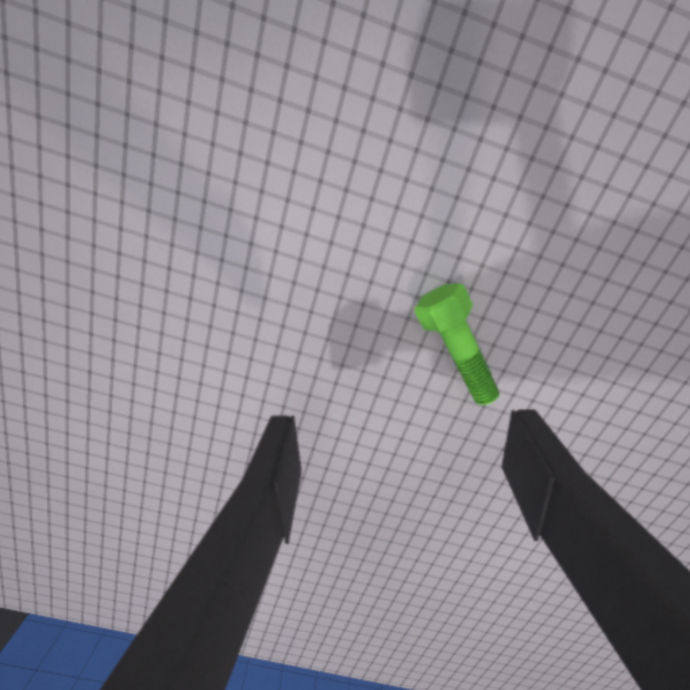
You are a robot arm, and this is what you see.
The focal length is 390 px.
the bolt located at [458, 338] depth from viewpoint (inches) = 6
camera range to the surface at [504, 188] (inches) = 6
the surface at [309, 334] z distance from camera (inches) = 7
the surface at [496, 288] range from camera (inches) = 6
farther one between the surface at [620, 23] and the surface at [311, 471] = surface at [311, 471]
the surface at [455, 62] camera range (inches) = 5
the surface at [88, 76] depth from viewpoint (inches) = 5
